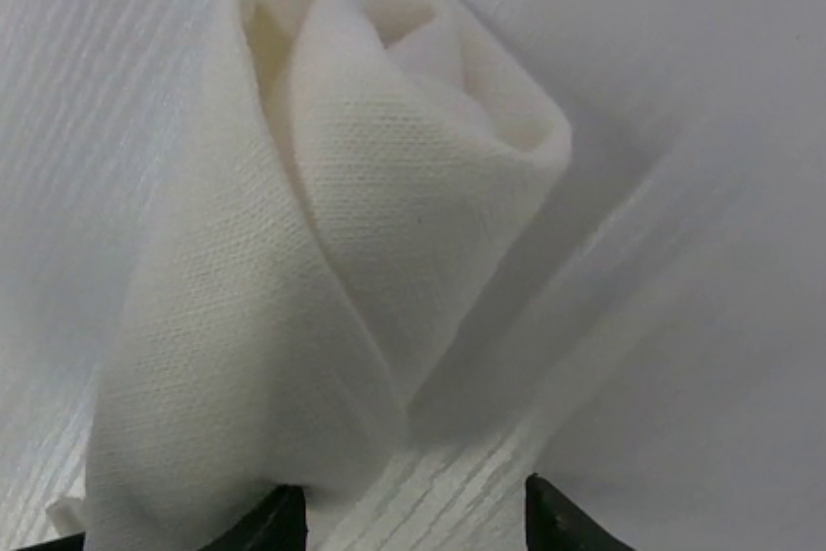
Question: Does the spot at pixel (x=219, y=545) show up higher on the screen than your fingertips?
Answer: nope

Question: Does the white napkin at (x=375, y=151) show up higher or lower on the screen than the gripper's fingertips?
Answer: higher

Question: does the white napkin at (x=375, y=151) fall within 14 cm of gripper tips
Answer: yep

